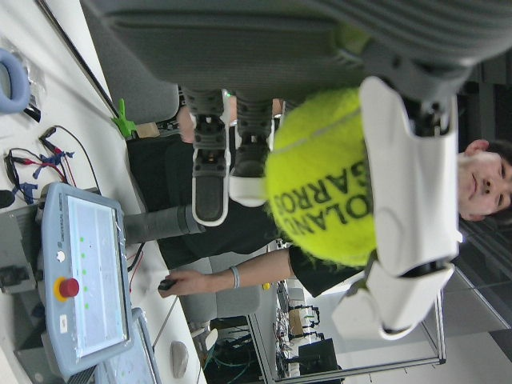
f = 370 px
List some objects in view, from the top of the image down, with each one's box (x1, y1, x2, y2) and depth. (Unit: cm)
blue tape roll: [0, 48, 30, 114], 64.5 cm
green clamp: [111, 98, 136, 138], 118.1 cm
gray computer mouse: [170, 341, 189, 378], 112.5 cm

